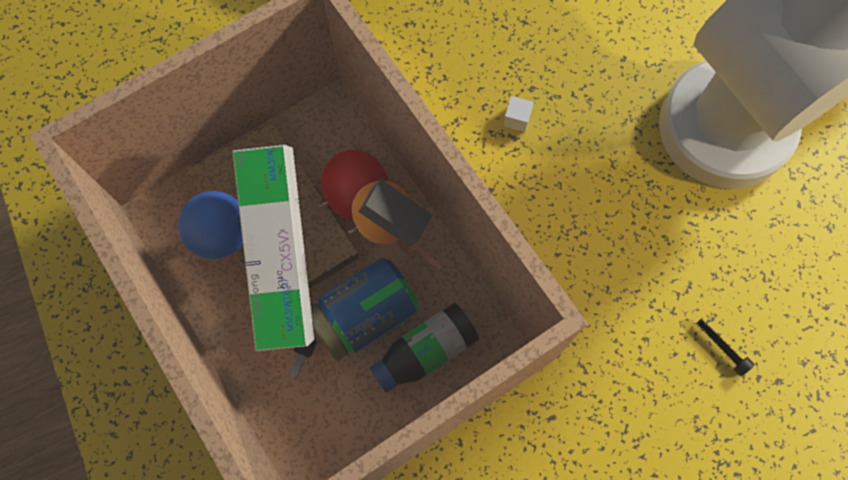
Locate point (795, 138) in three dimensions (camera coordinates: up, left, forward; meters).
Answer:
(0.106, -0.387, 0.836)

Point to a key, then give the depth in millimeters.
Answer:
(302, 356), 798 millimeters

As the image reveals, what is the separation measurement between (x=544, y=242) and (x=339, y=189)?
222 millimetres

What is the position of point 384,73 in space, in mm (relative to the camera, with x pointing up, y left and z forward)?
(147, 35, 710)

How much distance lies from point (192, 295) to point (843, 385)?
0.657m

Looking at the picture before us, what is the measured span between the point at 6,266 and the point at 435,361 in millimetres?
1340

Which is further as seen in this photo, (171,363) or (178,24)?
(178,24)

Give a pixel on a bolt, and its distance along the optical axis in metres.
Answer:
[728,350], 0.790 metres

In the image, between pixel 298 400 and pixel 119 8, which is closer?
pixel 298 400

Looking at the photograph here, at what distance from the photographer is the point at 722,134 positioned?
81.3 cm

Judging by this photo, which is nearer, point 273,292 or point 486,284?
point 273,292

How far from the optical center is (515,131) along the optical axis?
879mm

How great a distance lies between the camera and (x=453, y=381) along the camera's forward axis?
0.792 meters

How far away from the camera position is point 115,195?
0.828 meters

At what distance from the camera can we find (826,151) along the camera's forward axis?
869 millimetres

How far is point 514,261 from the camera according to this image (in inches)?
26.65

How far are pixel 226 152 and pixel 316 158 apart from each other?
95 mm

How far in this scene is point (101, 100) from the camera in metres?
0.703

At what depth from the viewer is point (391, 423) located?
780 millimetres
